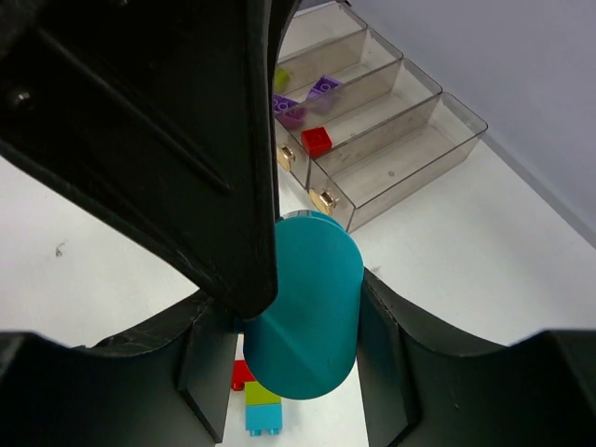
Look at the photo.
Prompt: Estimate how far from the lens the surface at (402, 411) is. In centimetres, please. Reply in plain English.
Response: From the lens, the surface at (402, 411) is about 7.1 cm away.

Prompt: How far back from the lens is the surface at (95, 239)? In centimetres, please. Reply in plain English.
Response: In this image, the depth of the surface at (95, 239) is roughly 41.7 cm.

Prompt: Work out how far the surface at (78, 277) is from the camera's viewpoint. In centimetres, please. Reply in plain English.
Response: Looking through the camera, the surface at (78, 277) is about 39.4 cm away.

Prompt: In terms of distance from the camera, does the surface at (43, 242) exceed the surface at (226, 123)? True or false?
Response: True

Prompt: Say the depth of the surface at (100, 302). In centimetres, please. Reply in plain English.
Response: The camera sees the surface at (100, 302) at a depth of 38.1 cm.

